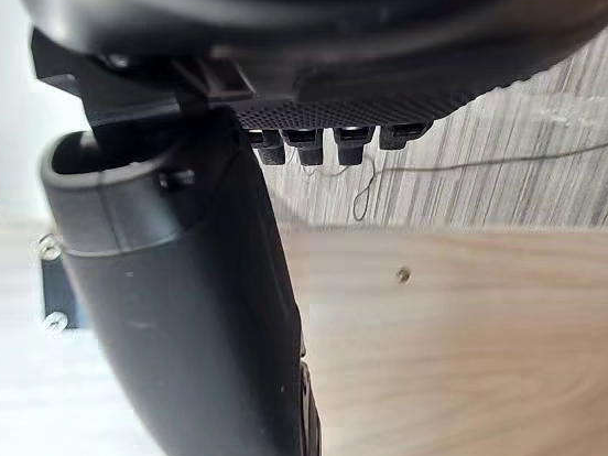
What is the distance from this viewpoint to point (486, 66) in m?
0.048

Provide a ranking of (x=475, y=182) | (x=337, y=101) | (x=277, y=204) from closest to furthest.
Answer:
(x=337, y=101) < (x=277, y=204) < (x=475, y=182)

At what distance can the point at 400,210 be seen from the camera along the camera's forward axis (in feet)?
0.615

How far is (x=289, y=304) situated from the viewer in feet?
0.241

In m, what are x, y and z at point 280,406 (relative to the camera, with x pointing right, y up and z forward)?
(-0.005, -0.035, 0.067)

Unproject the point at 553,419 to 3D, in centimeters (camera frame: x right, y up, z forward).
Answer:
(17.8, -13.6, 23.0)

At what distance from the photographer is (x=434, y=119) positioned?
0.073 m

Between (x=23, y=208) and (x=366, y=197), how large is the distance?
5.86 inches

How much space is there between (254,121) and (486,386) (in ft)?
0.720

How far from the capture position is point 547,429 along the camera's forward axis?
230 mm

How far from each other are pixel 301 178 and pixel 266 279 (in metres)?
0.107

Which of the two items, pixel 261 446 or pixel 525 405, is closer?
pixel 261 446

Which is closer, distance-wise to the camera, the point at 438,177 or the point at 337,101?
the point at 337,101

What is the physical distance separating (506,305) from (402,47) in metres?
0.202

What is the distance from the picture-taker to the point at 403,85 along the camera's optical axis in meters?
0.052

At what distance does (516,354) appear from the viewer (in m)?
0.207

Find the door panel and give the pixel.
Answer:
[485,359]

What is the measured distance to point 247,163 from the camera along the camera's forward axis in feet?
0.203
